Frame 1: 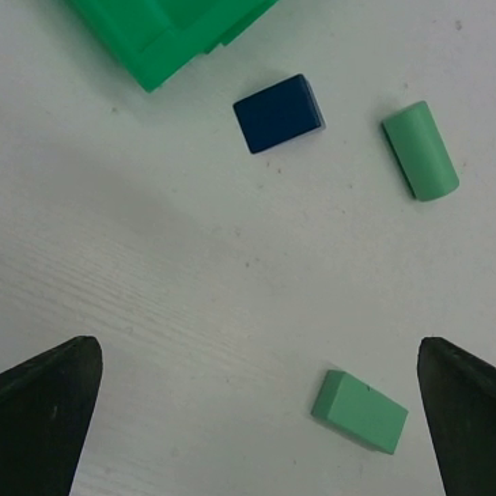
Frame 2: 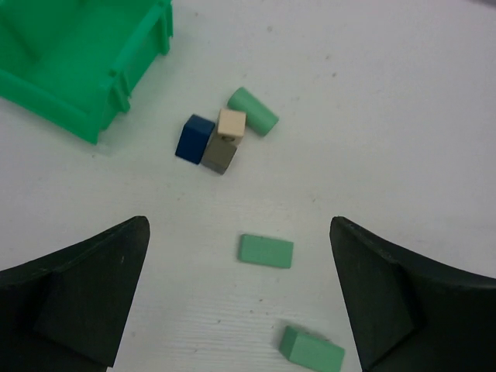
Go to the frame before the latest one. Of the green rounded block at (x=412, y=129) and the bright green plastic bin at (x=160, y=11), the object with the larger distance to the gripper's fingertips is the green rounded block.
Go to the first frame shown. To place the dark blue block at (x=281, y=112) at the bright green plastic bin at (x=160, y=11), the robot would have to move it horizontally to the left in the image.
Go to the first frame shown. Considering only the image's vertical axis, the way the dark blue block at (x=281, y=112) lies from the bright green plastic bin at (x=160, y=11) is down.
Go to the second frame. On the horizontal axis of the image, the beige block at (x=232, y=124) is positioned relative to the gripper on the left.
